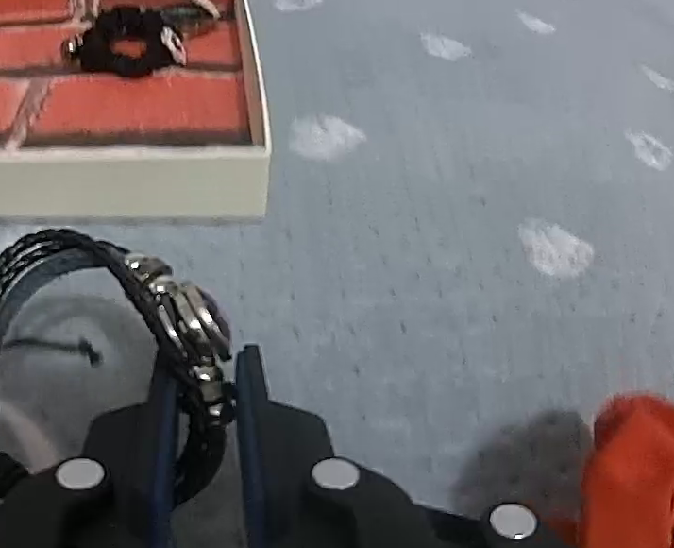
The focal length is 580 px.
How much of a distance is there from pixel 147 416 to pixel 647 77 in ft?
1.583

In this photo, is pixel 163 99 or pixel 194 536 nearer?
pixel 194 536

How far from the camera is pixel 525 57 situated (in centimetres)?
39.9

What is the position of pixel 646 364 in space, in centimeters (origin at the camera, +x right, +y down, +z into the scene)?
(12.5, 3.8, 20.8)

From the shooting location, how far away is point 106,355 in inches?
6.89

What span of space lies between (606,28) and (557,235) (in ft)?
1.194

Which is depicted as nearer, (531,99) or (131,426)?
(131,426)

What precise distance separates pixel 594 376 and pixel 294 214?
136mm

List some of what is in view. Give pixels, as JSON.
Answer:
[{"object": "orange scrunchie", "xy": [665, 508]}, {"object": "black braided leather bracelet", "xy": [52, 253]}]

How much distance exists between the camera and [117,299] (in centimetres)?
19.2

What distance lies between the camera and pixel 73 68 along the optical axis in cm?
30.4

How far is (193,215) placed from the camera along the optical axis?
0.739 feet

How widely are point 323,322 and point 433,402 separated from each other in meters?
0.047

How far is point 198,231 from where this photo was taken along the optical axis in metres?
0.223

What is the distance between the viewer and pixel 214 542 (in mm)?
141

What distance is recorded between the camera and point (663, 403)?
0.452 ft

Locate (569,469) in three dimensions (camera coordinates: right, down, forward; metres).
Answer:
(0.078, 0.063, 0.172)

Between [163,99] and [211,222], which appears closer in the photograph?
[211,222]
